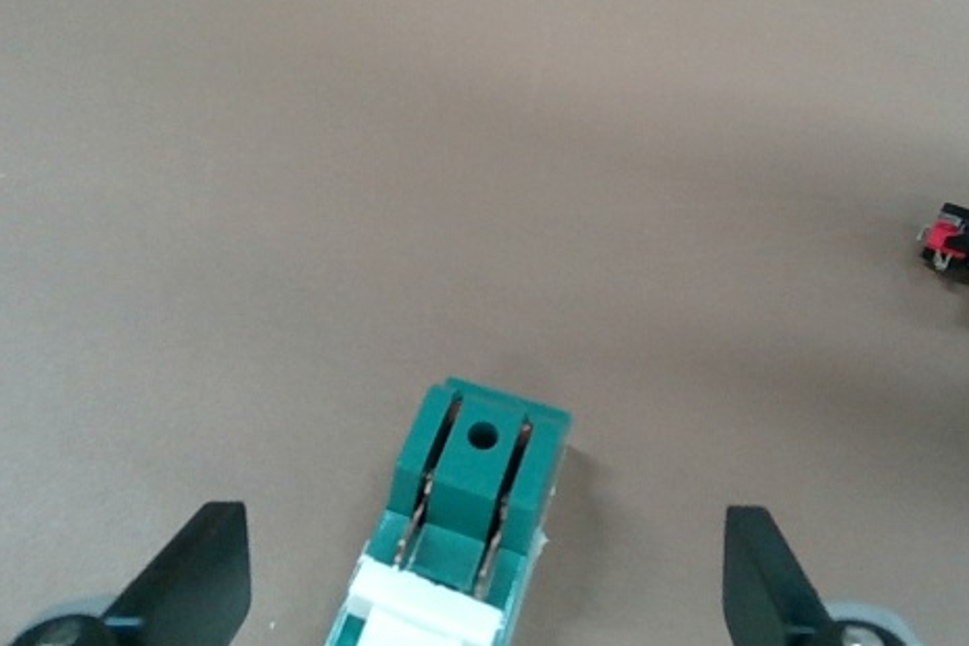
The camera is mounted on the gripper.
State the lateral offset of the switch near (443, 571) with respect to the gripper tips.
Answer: 1.5 centimeters to the left
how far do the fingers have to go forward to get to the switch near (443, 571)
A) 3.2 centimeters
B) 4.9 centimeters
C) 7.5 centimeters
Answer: B)
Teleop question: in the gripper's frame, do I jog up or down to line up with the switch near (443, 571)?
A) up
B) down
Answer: B)
